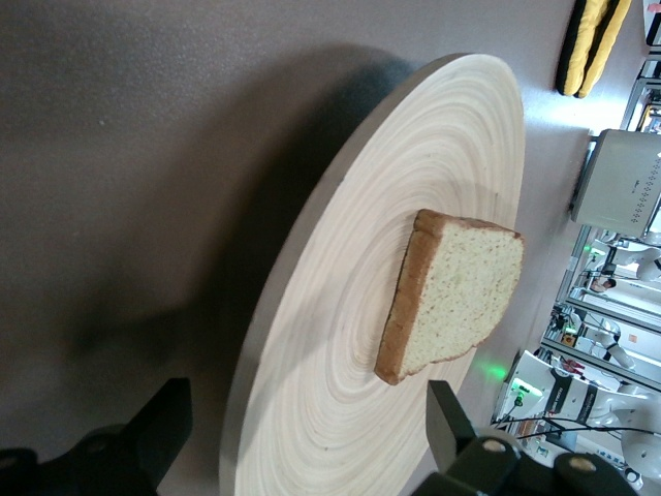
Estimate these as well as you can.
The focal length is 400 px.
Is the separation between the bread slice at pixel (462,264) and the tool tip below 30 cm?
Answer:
yes
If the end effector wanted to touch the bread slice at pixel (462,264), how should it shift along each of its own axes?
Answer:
10.0 cm right; 4.4 cm up; 12.0 cm forward
